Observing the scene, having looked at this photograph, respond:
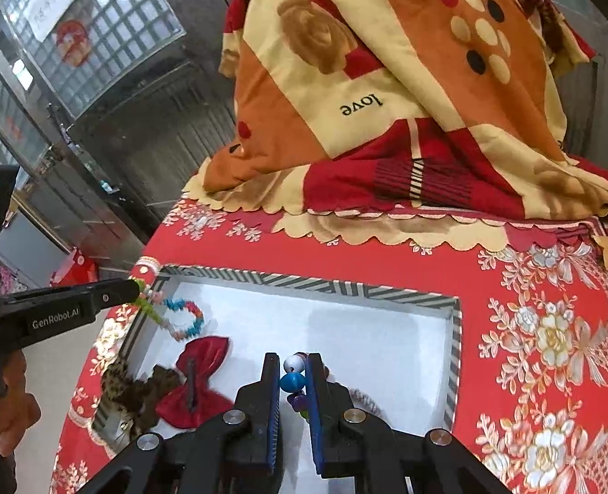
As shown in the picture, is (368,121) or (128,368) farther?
(368,121)

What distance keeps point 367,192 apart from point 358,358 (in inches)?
7.61

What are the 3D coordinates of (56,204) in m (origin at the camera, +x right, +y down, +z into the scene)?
(-1.618, -0.369, 1.298)

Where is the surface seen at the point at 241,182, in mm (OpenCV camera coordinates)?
(-96, -103, 424)

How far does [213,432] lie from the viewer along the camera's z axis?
0.058m

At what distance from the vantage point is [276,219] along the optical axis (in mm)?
362

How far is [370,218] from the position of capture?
1.040 feet

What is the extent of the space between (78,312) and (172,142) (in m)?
0.768

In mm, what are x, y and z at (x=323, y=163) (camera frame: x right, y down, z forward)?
(26, -111, 358)

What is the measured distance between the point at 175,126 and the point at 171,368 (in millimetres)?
679

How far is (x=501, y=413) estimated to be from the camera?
0.153 m

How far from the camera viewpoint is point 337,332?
0.785 ft

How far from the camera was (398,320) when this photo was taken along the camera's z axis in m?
0.230

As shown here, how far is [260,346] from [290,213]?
17.5cm

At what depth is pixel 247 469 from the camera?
5.3cm

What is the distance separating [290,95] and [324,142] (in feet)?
0.287

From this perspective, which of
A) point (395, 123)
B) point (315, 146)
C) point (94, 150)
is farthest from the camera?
point (94, 150)

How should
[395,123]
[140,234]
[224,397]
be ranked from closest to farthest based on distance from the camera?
[224,397] → [395,123] → [140,234]

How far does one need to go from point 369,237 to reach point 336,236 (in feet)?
0.123

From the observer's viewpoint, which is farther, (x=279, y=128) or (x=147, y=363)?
(x=279, y=128)

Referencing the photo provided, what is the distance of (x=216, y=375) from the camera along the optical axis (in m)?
0.243

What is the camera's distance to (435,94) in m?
0.272

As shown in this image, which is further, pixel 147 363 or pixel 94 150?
pixel 94 150
